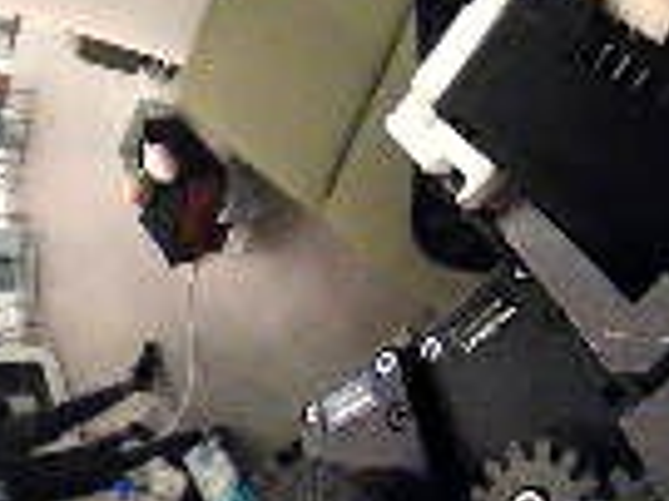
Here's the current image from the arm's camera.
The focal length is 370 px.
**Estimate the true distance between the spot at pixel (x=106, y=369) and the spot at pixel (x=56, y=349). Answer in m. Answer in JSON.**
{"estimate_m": 1.318}

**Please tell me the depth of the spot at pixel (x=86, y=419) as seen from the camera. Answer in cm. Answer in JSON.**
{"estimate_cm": 152.8}

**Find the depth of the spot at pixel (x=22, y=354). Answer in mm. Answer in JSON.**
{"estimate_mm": 2816}

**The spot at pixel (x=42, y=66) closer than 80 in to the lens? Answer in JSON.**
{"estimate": false}

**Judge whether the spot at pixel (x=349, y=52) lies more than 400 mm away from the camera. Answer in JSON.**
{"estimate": true}

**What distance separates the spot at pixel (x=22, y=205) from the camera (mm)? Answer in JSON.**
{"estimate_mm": 4022}

